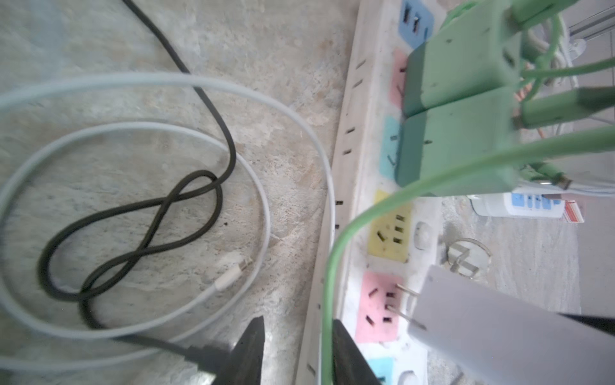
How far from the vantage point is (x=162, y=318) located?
0.096 m

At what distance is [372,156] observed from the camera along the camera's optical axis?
0.389 ft

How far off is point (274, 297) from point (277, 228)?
3.6cm

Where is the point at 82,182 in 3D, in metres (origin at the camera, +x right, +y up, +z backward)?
(-0.084, 0.009, -0.084)

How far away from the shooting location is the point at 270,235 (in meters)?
0.121

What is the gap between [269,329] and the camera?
11.9 centimetres

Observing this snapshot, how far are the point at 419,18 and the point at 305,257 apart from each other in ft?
0.548

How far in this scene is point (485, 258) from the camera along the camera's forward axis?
184mm

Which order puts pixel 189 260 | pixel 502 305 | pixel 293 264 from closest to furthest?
pixel 502 305
pixel 189 260
pixel 293 264

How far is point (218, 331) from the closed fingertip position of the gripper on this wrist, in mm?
41

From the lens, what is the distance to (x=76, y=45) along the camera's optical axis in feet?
0.277

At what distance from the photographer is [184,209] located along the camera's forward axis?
10.1 cm

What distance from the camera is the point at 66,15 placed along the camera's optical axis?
0.083 meters

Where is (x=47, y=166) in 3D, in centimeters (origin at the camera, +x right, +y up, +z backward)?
(-9.3, 1.4, -8.0)

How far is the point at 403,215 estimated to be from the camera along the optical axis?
0.130 m

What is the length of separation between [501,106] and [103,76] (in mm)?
167

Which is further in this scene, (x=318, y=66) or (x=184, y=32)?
(x=318, y=66)

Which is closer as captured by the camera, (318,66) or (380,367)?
(380,367)

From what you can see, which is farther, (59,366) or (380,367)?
(380,367)

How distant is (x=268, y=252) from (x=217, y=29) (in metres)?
0.112

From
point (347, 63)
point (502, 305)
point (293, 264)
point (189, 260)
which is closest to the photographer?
point (502, 305)

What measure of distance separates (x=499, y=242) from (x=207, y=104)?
1.141ft

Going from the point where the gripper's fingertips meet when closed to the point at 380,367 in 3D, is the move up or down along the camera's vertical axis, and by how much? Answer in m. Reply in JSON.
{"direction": "down", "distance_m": 0.032}

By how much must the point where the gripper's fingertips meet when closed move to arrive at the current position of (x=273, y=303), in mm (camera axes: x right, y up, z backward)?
(-13, -1, -27)

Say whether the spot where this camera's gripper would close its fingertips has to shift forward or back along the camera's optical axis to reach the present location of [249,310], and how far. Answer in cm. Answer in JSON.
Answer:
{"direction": "forward", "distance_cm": 2.0}

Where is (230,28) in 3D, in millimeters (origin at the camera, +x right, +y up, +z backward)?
(-36, 87, -114)

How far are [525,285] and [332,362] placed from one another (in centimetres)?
38.5
